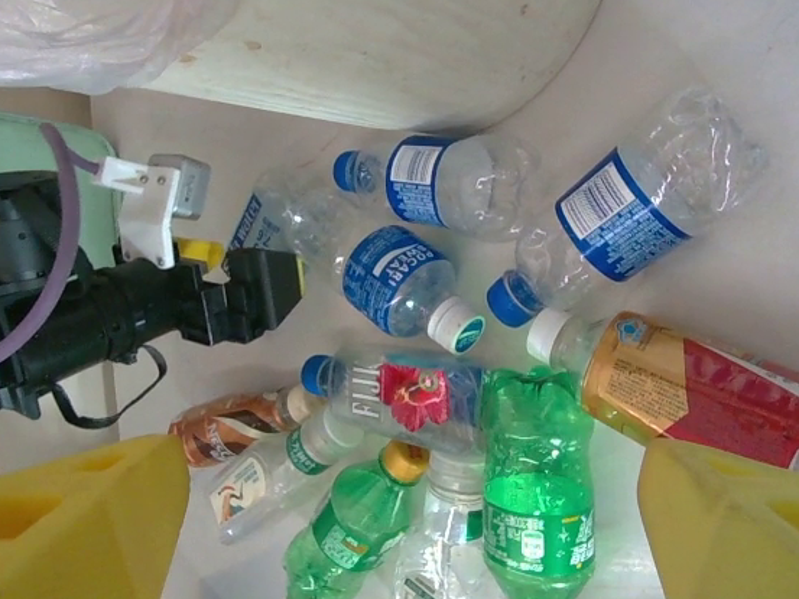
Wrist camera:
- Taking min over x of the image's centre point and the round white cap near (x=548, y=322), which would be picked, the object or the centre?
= the centre
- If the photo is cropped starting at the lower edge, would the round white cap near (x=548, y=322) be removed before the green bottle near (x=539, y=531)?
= no
